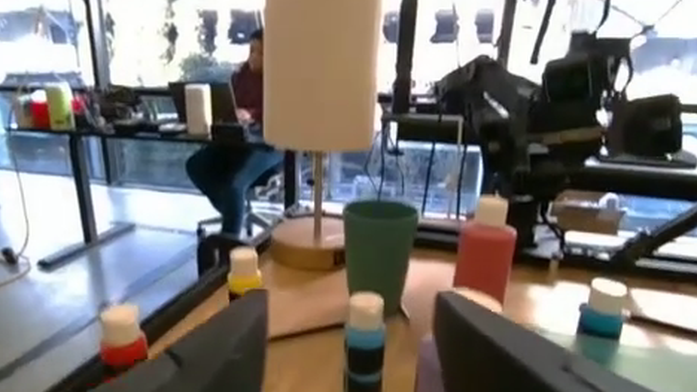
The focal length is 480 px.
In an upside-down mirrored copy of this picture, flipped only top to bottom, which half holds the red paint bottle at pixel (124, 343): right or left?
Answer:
left
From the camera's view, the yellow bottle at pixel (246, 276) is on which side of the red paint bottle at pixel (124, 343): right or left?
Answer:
right
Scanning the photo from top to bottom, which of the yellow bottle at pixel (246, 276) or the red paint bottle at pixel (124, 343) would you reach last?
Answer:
the red paint bottle
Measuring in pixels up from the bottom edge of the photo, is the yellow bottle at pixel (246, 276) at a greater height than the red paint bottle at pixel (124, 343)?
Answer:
yes
